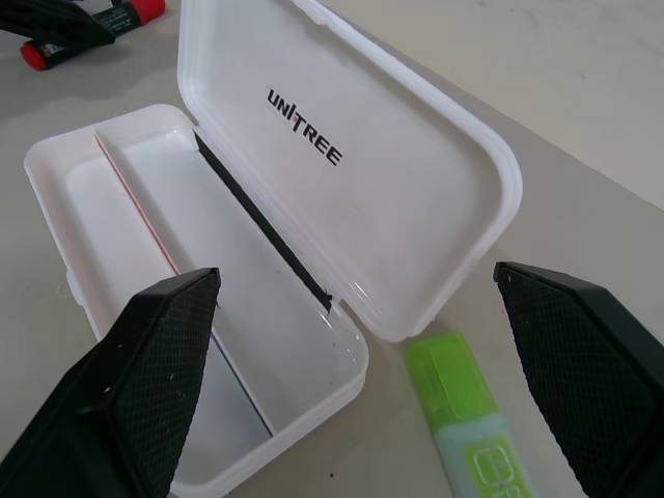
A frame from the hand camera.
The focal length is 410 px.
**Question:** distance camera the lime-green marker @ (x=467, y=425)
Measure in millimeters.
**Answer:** 149 millimeters from the camera.

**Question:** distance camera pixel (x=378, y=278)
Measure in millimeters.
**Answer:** 159 millimeters from the camera.

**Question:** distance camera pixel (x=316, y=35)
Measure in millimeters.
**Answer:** 152 millimeters from the camera.

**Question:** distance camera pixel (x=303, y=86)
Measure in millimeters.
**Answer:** 165 millimeters from the camera.

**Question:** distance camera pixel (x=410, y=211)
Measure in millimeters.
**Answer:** 139 millimeters from the camera.

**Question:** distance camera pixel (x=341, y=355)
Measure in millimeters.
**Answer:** 175 millimeters from the camera.

